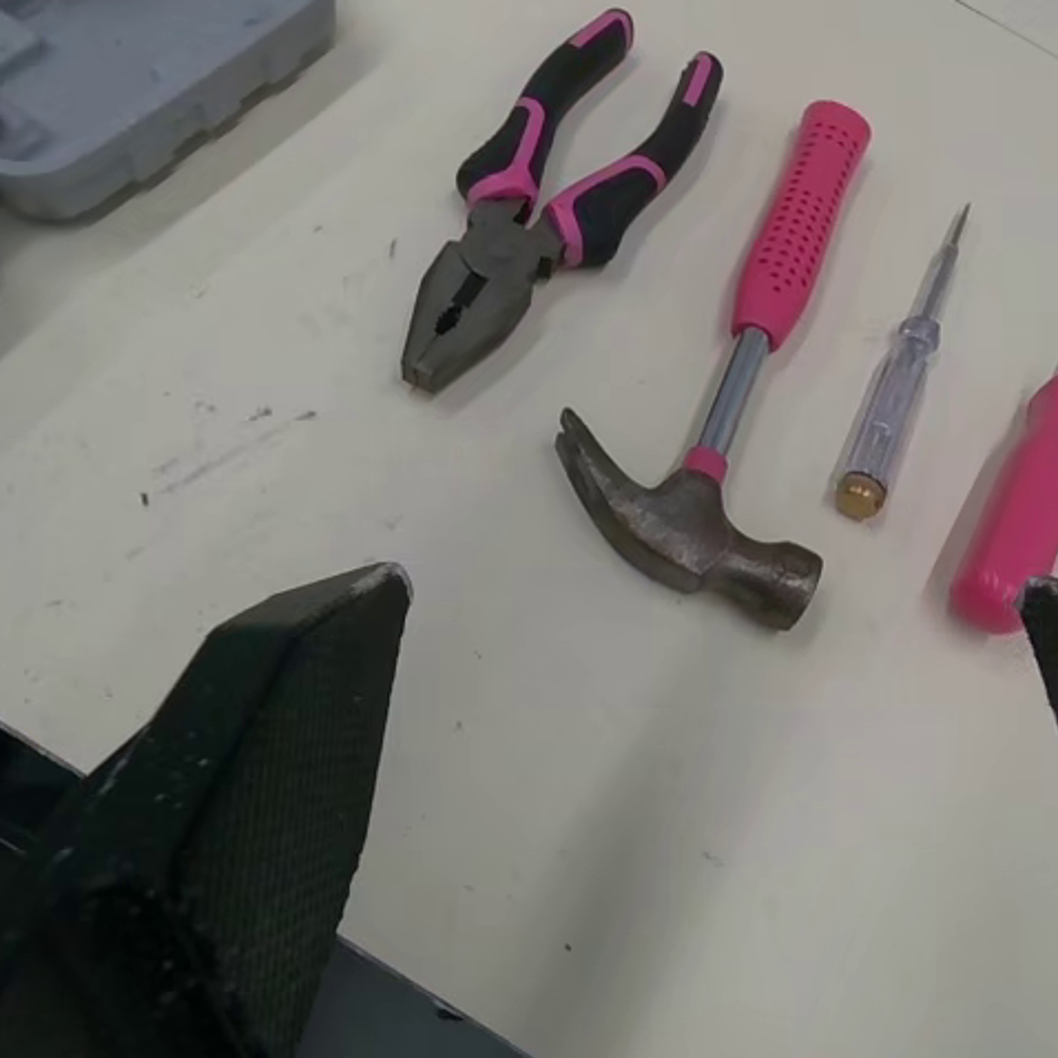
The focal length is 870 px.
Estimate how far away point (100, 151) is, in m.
0.210
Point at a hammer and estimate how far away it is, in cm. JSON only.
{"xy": [669, 530], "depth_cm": 20.9}
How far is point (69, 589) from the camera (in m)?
0.186
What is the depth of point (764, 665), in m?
0.213
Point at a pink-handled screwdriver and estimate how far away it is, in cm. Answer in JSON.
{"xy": [1019, 536], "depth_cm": 22.0}
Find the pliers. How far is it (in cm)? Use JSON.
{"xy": [479, 286], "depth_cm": 22.2}
